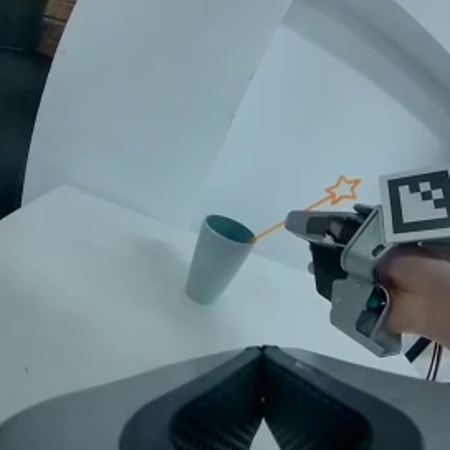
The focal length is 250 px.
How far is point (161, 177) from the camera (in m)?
0.50
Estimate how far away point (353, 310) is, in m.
0.20
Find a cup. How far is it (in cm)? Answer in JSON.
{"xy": [225, 242], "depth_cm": 31.7}
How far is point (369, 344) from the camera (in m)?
0.19
